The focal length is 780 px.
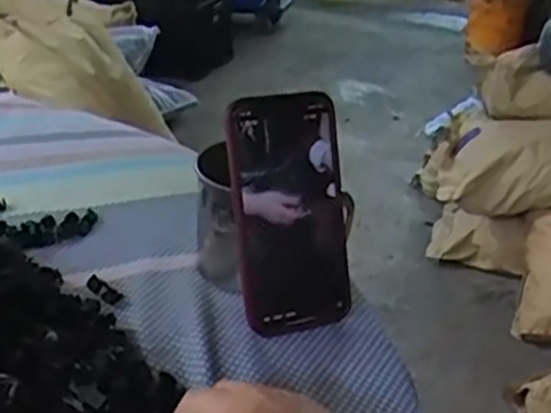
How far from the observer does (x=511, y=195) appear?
1.994 metres

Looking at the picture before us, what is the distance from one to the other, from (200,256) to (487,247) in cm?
169.6

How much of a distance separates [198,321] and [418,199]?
2.078 m

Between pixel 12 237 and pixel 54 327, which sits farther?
pixel 12 237

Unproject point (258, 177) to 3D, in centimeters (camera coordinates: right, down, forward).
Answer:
(-1.1, -1.9, 51.5)

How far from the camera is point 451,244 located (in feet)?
7.248

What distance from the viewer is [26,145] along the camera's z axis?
0.776 m

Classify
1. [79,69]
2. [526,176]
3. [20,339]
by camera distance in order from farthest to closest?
[79,69] → [526,176] → [20,339]

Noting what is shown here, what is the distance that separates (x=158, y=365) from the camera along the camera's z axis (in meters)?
0.496

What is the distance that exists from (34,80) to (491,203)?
138.8cm

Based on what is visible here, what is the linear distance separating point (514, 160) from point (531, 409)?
0.645 meters

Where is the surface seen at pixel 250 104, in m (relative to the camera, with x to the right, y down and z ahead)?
(-0.017, -0.067, 0.514)

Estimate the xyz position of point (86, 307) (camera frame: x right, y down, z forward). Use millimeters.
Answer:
(-125, 67, 517)

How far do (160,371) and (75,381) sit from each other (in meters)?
0.059

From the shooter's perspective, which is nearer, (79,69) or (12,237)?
(12,237)

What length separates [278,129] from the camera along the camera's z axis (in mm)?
520

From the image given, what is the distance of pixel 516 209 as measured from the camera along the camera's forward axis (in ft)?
6.715

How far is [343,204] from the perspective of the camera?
1.796 ft

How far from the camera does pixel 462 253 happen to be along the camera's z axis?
7.310 ft

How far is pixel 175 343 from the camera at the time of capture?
0.516 meters

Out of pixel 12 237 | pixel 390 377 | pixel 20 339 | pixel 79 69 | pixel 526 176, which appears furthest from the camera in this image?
pixel 79 69

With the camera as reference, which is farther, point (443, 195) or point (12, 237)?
point (443, 195)

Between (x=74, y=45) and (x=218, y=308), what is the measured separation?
1912 mm
